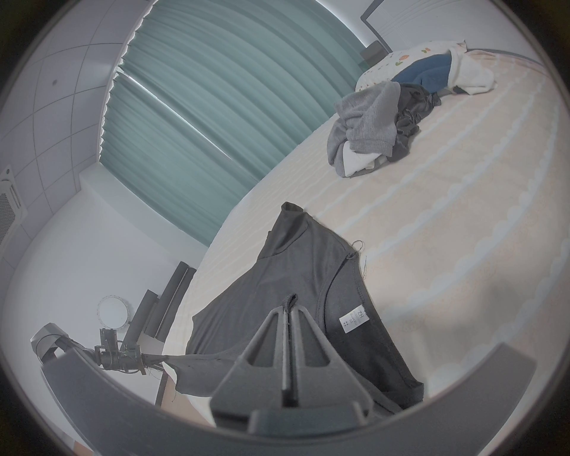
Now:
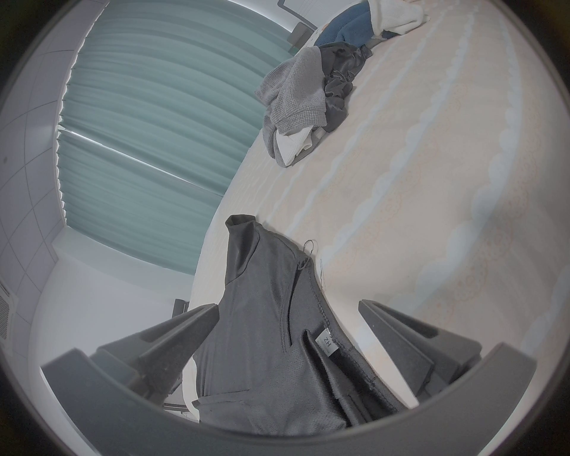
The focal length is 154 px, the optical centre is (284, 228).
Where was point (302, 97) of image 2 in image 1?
[379, 127]
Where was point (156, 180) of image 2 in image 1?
[199, 147]
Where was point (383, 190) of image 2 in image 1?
[423, 221]
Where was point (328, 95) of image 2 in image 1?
[399, 132]
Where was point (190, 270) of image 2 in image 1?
[205, 240]
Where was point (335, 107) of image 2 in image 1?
[402, 144]
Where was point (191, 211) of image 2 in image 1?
[223, 185]
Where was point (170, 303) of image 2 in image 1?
[173, 263]
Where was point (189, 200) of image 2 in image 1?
[224, 175]
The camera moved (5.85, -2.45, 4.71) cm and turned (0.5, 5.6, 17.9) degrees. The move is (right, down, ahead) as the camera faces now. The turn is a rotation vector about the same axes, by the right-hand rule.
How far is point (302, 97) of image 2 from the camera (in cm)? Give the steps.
Match in image 1: (379, 127)
Lens distortion: too large to triangulate
Depth by eye ~ 18.1 cm
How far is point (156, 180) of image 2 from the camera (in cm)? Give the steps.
Match in image 1: (199, 147)
Lens distortion: too large to triangulate
Depth by eye ~ 129.0 cm
